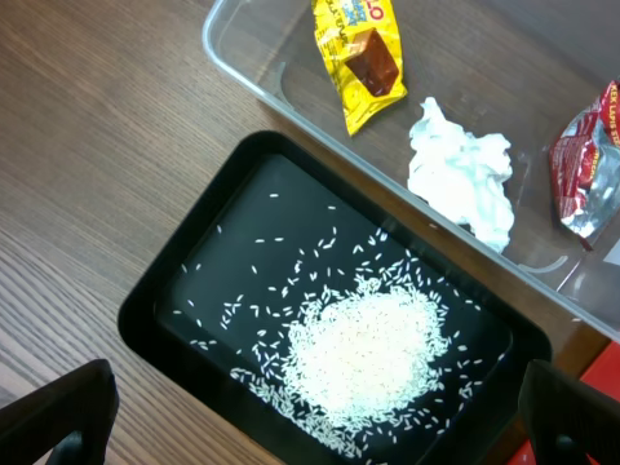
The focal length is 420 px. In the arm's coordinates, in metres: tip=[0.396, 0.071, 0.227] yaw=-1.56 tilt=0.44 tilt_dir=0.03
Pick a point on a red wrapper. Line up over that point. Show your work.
Red wrapper: pixel (596, 149)
Going straight down, the gripper lands at: (323, 271)
Error right in the picture ≈ 0.181 m
Error up in the picture ≈ 0.089 m
Picture right, in the arm's axes = (cos(yaw), sin(yaw)) = (cos(-1.56), sin(-1.56)) = (0.011, -1.000)
Picture up, in the arm's axes = (-sin(yaw), cos(yaw)) = (1.000, 0.011)
Move = error right × picture right + error up × picture up = 0.181 × (0.011, -1.000) + 0.089 × (1.000, 0.011) = (0.091, -0.180) m
Target = tip + move = (0.396, 0.071) + (0.091, -0.180) = (0.487, -0.109) m
Distance to move = √(0.091² + (-0.180)²) = 0.202 m
Lined up already (within 0.02 m)? 0.202 ≥ 0.02, so no
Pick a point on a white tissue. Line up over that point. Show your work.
White tissue: pixel (460, 163)
Going straight down, the gripper lands at: (323, 271)
Error right in the picture ≈ 0.096 m
Error up in the picture ≈ 0.081 m
Picture right, in the arm's axes = (cos(yaw), sin(yaw)) = (cos(-1.56), sin(-1.56)) = (0.011, -1.000)
Picture up, in the arm's axes = (-sin(yaw), cos(yaw)) = (1.000, 0.011)
Move = error right × picture right + error up × picture up = 0.096 × (0.011, -1.000) + 0.081 × (1.000, 0.011) = (0.082, -0.095) m
Target = tip + move = (0.396, 0.071) + (0.082, -0.095) = (0.478, -0.024) m
Distance to move = √(0.082² + (-0.095)²) = 0.125 m
Lined up already (within 0.02 m)? 0.125 ≥ 0.02, so no
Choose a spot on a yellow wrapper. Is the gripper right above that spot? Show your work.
Yellow wrapper: pixel (354, 21)
Going straight down, the gripper lands at: (323, 271)
Error right in the picture ≈ 0.018 m
Error up in the picture ≈ 0.169 m
Picture right, in the arm's axes = (cos(yaw), sin(yaw)) = (cos(-1.56), sin(-1.56)) = (0.011, -1.000)
Picture up, in the arm's axes = (-sin(yaw), cos(yaw)) = (1.000, 0.011)
Move = error right × picture right + error up × picture up = 0.018 × (0.011, -1.000) + 0.169 × (1.000, 0.011) = (0.169, -0.016) m
Target = tip + move = (0.396, 0.071) + (0.169, -0.016) = (0.565, 0.055) m
Distance to move = √(0.169² + (-0.016)²) = 0.170 m
Lined up (within 0.02 m)? 0.170 ≥ 0.02, so no
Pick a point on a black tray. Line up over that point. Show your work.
Black tray: pixel (199, 275)
Going straight down, the gripper lands at: (323, 271)
Error right in the picture ≈ -0.099 m
Error up in the picture ≈ -0.005 m
Picture right, in the arm's axes = (cos(yaw), sin(yaw)) = (cos(-1.56), sin(-1.56)) = (0.011, -1.000)
Picture up, in the arm's axes = (-sin(yaw), cos(yaw)) = (1.000, 0.011)
Move = error right × picture right + error up × picture up = -0.099 × (0.011, -1.000) + (-0.005) × (1.000, 0.011) = (-0.006, 0.099) m
Target = tip + move = (0.396, 0.071) + (-0.006, 0.099) = (0.390, 0.170) m
Distance to move = √((-0.006)² + 0.099²) = 0.099 m
Lined up already (within 0.02 m)? 0.099 ≥ 0.02, so no
